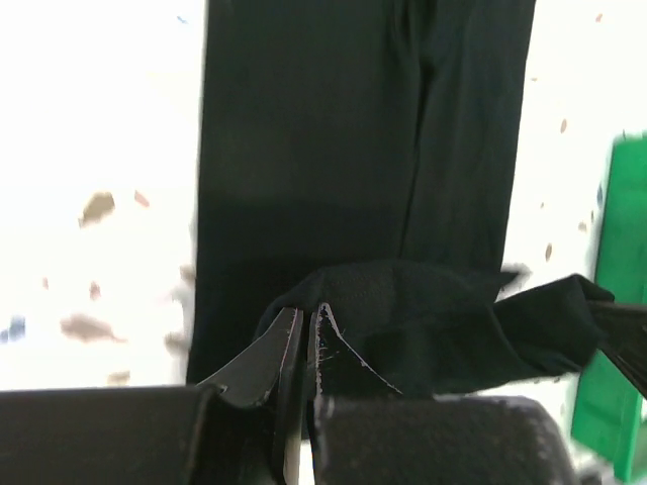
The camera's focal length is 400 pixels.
The distance from the camera to the green tray at column 617, row 253 is 40.8 cm.
The surface at column 371, row 256 appears at a camera distance of 25.8 cm.
The surface at column 75, row 243 appears at a camera distance of 17.9 cm.
Of the surface at column 28, row 36 and the surface at column 534, row 329, the lower depth value goes to the surface at column 28, row 36.
